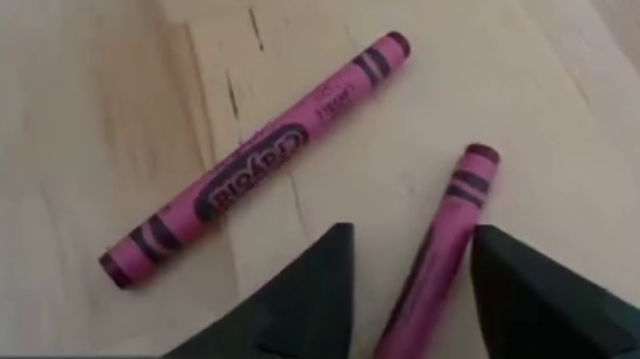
[INFO] farther from lens, the magenta crayon at (434, 261) or the surface at (28, 23): surface at (28, 23)
[INFO] depth order the surface at (309, 259) vs the surface at (163, 128) - farther: surface at (163, 128)
[INFO] excess range of the surface at (132, 302) relative to the surface at (524, 286) (metres): 0.026
[INFO] distance from the magenta crayon at (434, 261) to the surface at (611, 148) (metres): 0.053
[INFO] the surface at (411, 331) range from camera (metres): 0.096
[INFO] Euclidean the surface at (309, 259)–the surface at (132, 302) (metres): 0.038
[INFO] range to the surface at (611, 148) (metres): 0.116
